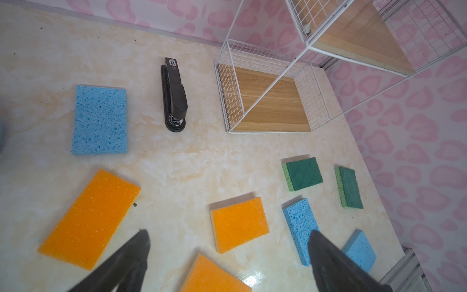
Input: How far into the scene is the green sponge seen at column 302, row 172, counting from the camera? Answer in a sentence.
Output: The z-distance from the camera to the green sponge seen at column 302, row 172 is 438mm.
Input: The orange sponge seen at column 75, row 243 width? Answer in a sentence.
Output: The true width of the orange sponge seen at column 75, row 243 is 68mm.
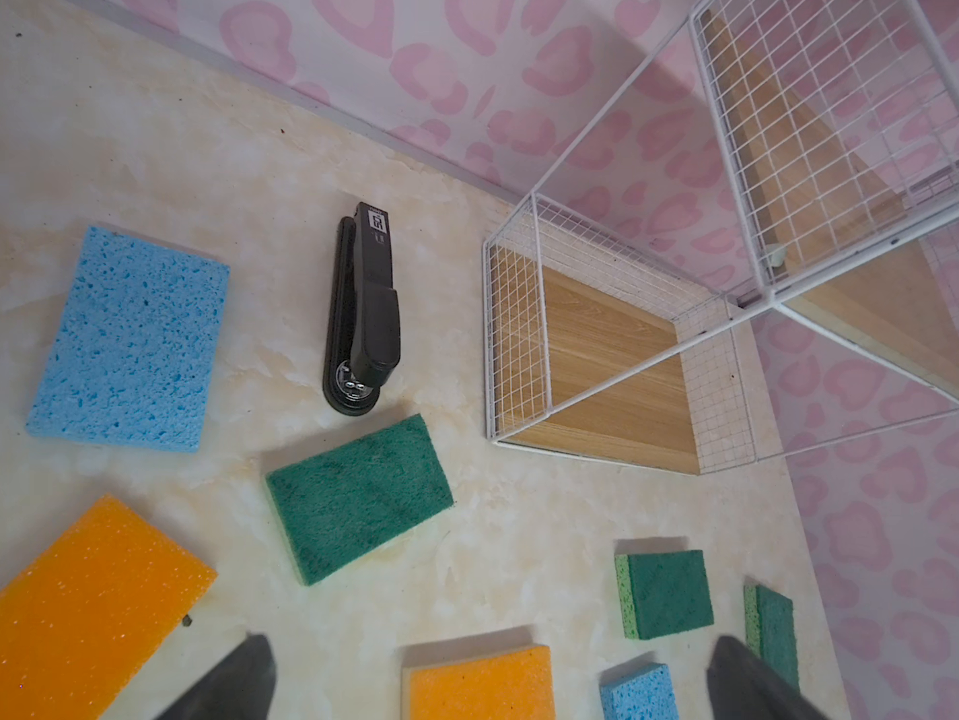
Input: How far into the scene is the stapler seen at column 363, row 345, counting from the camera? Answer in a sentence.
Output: The z-distance from the camera to the stapler seen at column 363, row 345 is 292mm.
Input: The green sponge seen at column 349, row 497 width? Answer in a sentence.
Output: The true width of the green sponge seen at column 349, row 497 is 67mm.
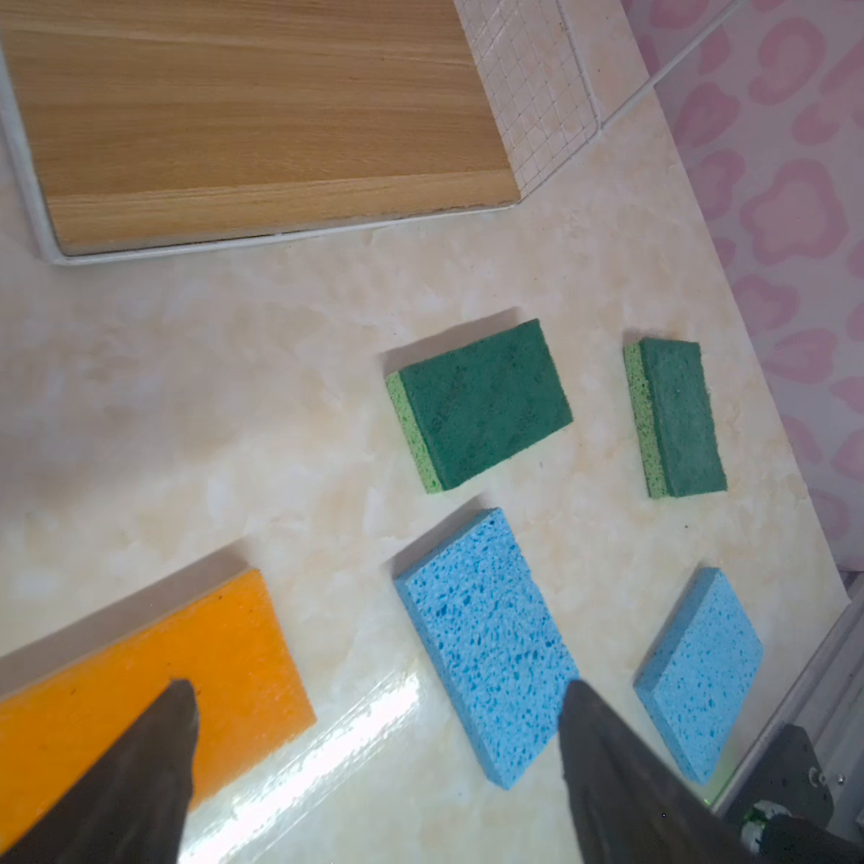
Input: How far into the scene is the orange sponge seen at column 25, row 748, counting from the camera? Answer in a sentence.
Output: The z-distance from the camera to the orange sponge seen at column 25, row 748 is 172mm.
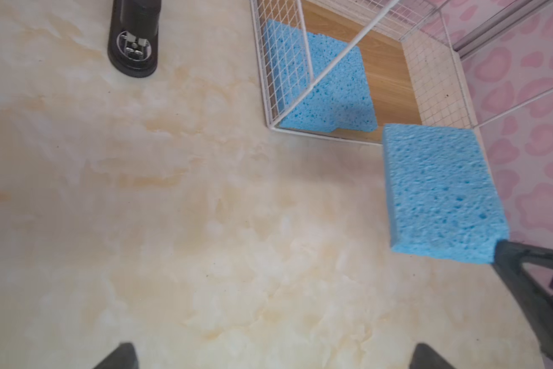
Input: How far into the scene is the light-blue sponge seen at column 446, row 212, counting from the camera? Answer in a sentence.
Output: The z-distance from the camera to the light-blue sponge seen at column 446, row 212 is 205mm.
